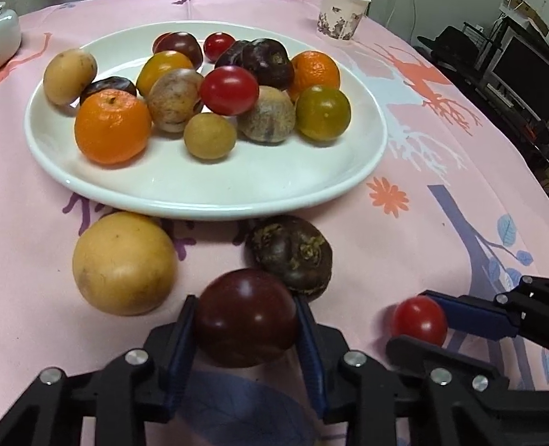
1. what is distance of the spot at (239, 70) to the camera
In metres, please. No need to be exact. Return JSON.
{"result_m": 0.15}
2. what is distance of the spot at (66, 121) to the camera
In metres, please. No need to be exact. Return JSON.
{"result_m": 0.16}
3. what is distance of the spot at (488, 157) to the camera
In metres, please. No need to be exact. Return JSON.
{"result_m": 0.28}
